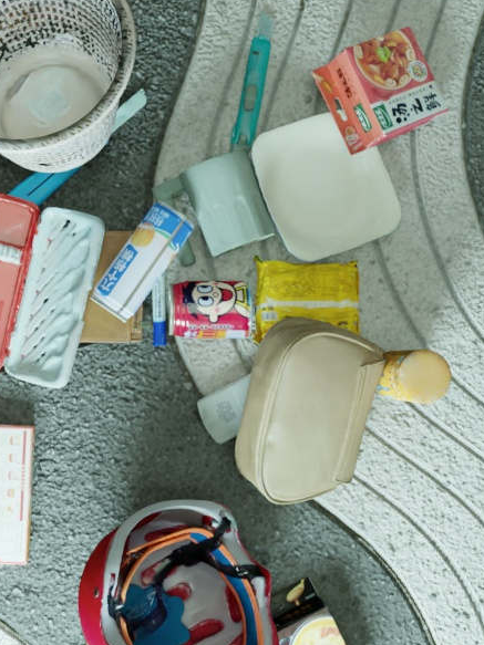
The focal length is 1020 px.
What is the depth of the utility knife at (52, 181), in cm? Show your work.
Edge pixels: (23, 199), (146, 100)
True size across the line of sight ≈ 18.6 cm
Size in pixels = √((146 - 23)² + (199 - 100)²) = 158 px
Depth = focal length · true size / size in pixels = 1020 · 18.6 / 158 = 120.1 cm
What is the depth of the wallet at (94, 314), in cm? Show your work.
Edge pixels: (111, 230), (111, 343)
True size across the line of sight ≈ 13.1 cm
Size in pixels = 343 - 230 = 113 px
Depth = focal length · true size / size in pixels = 1020 · 13.1 / 113 = 118.2 cm
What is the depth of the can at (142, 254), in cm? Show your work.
Edge pixels: (177, 211), (107, 310)
True size across the line of sight ≈ 13.6 cm
Size in pixels = √((177 - 107)² + (310 - 211)²) = 121 px
Depth = focal length · true size / size in pixels = 1020 · 13.6 / 121 = 114.6 cm
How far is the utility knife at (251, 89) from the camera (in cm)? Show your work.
Edge pixels: (268, 13), (238, 149)
True size across the line of sight ≈ 16.7 cm
Size in pixels = √((268 - 238)² + (149 - 13)²) = 139 px
Depth = focal length · true size / size in pixels = 1020 · 16.7 / 139 = 122.5 cm
